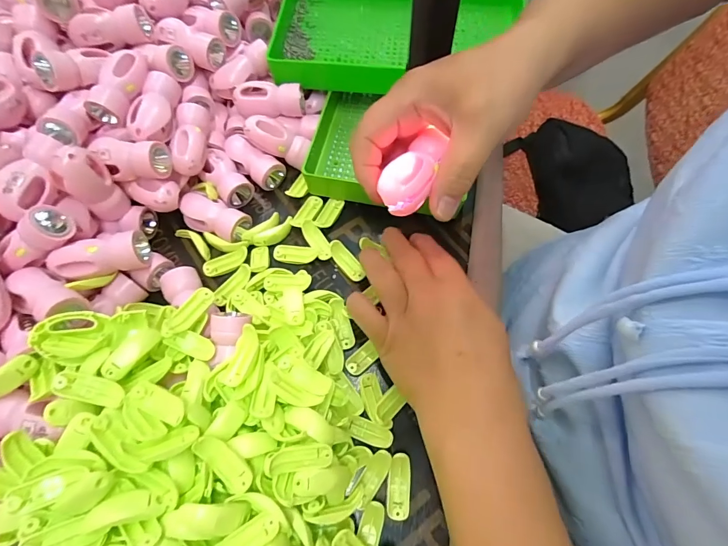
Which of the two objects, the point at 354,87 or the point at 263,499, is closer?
the point at 263,499

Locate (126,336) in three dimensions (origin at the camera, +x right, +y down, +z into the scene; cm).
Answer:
(-16.7, 4.5, 26.8)

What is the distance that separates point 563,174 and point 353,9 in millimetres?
454

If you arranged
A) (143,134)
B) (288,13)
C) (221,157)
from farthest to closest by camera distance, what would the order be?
(288,13), (221,157), (143,134)

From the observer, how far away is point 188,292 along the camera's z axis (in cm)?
31.0

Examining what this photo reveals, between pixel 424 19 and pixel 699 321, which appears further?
pixel 424 19

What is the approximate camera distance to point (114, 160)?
0.312m

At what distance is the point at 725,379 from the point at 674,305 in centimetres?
3.2

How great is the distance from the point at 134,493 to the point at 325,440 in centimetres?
11.1

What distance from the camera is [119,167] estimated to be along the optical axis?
315 millimetres

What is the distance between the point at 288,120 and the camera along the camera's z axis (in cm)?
38.1

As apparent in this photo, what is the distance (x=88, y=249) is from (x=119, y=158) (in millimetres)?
82

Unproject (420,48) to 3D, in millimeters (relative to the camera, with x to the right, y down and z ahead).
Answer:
(43, -171, 289)

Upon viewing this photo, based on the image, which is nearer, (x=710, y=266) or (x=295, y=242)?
(x=710, y=266)

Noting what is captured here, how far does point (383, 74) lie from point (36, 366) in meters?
0.355

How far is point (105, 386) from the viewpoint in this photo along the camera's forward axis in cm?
24.4

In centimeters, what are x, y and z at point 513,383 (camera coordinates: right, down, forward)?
(9.5, 7.0, 24.1)

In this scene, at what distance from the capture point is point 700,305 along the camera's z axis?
15.4 cm

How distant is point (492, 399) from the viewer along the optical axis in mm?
235

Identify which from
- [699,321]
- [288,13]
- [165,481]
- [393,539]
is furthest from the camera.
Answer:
[288,13]

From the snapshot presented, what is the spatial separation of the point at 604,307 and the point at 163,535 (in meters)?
0.262

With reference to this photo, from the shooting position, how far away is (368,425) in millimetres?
283

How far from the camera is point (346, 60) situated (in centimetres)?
39.2
